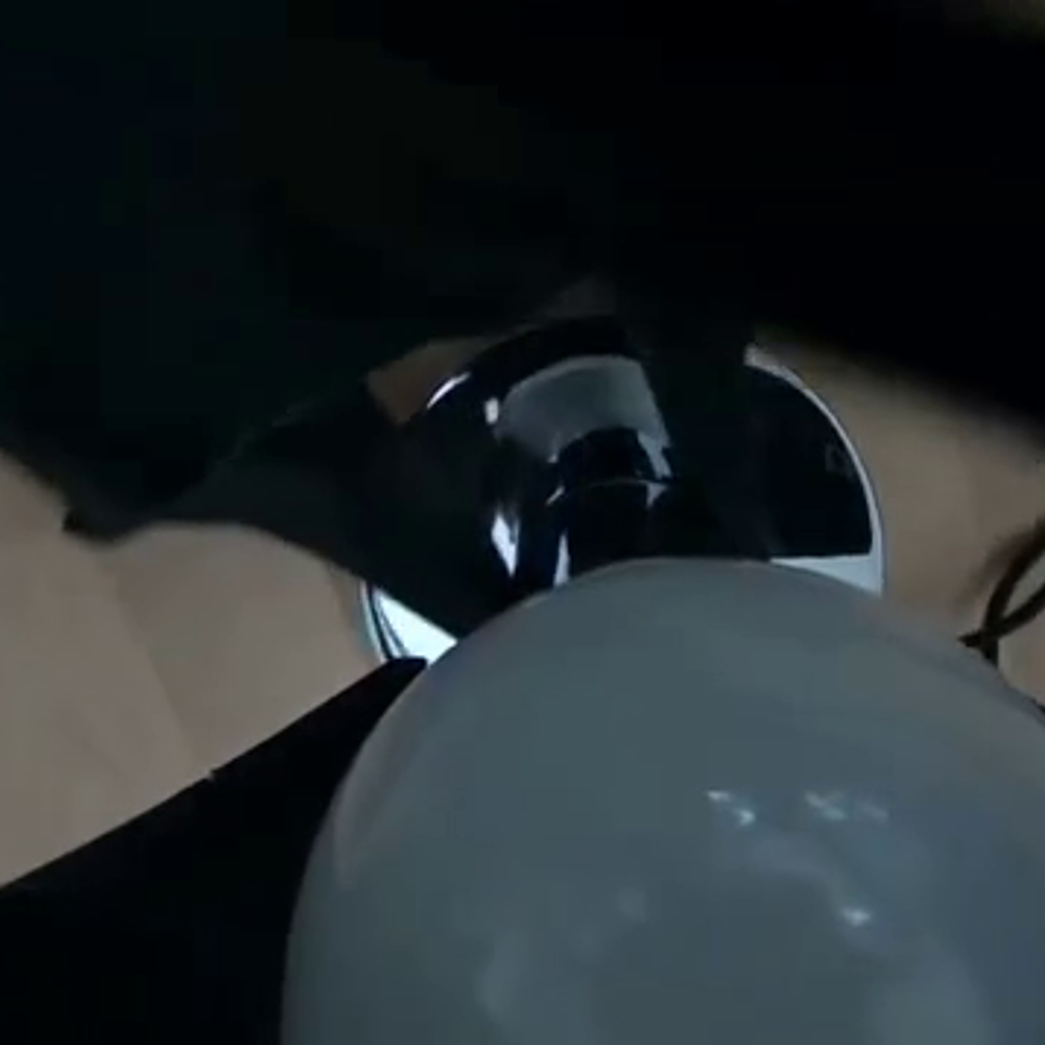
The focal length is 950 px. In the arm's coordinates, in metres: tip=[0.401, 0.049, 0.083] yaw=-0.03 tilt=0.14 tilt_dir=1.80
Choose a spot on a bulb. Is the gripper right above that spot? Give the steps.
Bulb: pixel (730, 826)
Going straight down, the gripper lands at: (665, 684)
Offset right in the picture ≈ 0.001 m
Offset up in the picture ≈ 0.011 m (measured in the arm's xy plane; from this camera angle, the point appears below the landing spot)
Picture right, in the arm's axes = (cos(yaw), sin(yaw)) = (cos(-0.03), sin(-0.03)) = (1.000, -0.030)
Picture up, in the arm's axes = (-sin(yaw), cos(yaw)) = (0.030, 1.000)
Move = offset right · picture right + offset up · picture up = 0.001 · (1.000, -0.030) + 0.011 · (0.030, 1.000) = (0.001, 0.011) m
Target = tip + move = (0.401, 0.049) + (0.001, 0.011) = (0.402, 0.060) m
Length of the move = √(0.001² + 0.011²) = 0.011 m
Lined up (within 0.02 m)? 0.011 < 0.02, so yes
